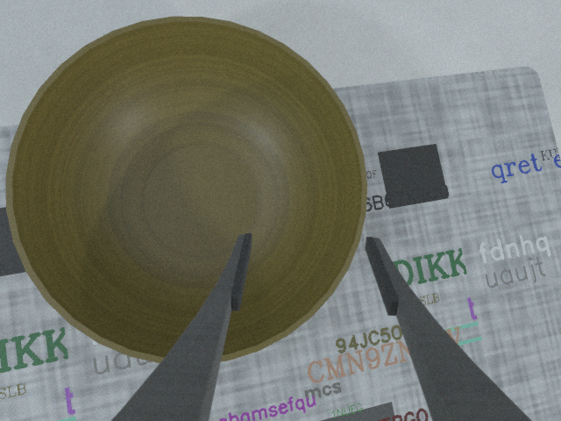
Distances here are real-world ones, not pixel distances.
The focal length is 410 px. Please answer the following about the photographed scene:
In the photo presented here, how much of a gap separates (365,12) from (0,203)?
288 millimetres

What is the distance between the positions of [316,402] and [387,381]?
5.1cm

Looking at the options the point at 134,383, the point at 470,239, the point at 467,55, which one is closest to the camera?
the point at 134,383

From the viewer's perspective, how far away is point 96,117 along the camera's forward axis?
242mm

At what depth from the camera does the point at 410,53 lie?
31.7cm

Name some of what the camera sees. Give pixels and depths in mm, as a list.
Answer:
- bowl [181, 184]: 273 mm

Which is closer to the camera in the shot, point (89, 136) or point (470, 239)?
point (89, 136)

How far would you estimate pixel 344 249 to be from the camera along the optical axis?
22.8 cm

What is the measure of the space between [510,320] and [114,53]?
1.044 ft

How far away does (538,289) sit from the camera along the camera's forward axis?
1.011ft

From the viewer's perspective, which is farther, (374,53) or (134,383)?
(374,53)

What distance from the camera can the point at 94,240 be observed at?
9.54 inches

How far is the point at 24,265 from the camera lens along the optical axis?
195mm

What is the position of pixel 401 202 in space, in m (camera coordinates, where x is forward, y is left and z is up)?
(0.300, -0.089, 0.006)

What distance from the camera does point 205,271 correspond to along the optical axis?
26.6 centimetres

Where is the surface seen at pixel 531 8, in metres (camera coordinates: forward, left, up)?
(0.341, -0.208, 0.167)

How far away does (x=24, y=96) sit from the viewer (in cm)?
26.9
